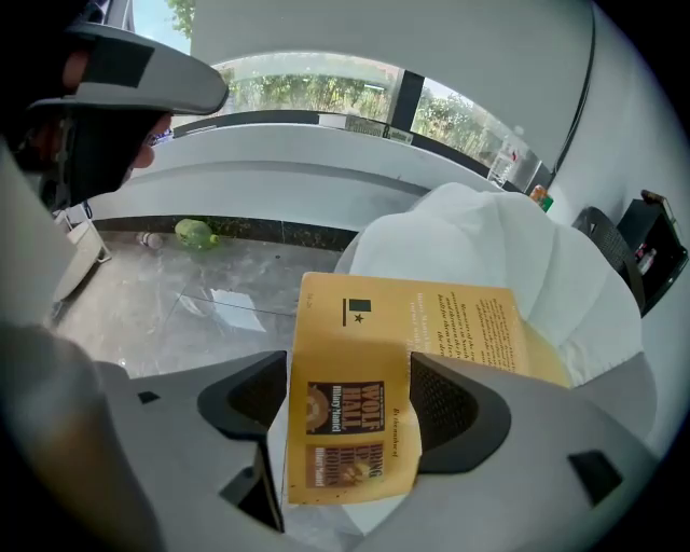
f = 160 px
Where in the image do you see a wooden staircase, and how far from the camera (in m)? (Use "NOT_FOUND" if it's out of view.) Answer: NOT_FOUND
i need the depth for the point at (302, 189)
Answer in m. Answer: 0.426 meters, roughly.
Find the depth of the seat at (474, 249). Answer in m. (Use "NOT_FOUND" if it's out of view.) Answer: I'd estimate 0.184 meters.
